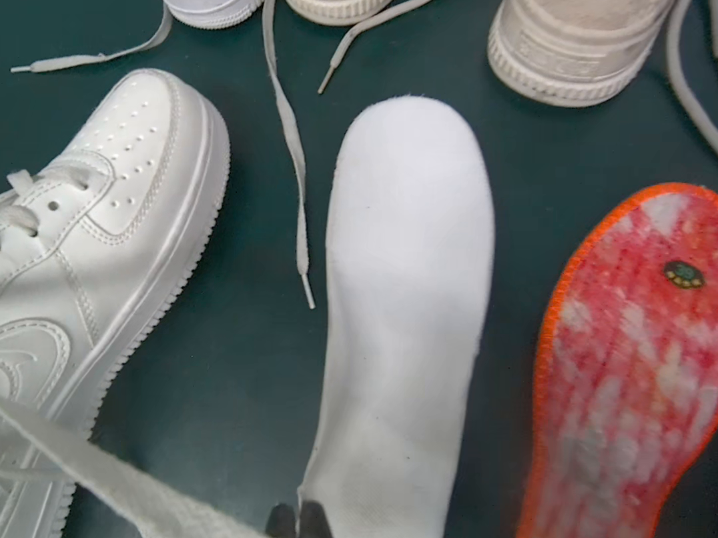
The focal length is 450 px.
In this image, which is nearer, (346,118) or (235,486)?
(235,486)

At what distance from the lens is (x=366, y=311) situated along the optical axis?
22.2 cm

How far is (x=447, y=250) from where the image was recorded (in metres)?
0.230

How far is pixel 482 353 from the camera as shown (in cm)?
23.5

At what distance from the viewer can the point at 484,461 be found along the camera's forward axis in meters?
0.218

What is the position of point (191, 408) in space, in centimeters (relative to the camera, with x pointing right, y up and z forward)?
(-9.0, -6.9, 22.7)

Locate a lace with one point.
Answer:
(120, 481)

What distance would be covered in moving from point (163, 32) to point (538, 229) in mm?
279

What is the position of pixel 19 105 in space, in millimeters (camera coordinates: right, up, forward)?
(-251, 114, 298)

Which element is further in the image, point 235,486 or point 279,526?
point 235,486

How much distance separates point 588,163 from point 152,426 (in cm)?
26.8

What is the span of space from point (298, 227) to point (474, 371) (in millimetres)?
116

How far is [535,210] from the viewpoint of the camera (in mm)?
259

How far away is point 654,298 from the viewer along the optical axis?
232mm

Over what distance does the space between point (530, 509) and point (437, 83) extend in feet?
0.715

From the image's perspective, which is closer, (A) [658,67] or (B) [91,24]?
(A) [658,67]

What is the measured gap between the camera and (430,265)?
0.227 meters

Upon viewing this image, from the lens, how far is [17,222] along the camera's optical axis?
15.7cm
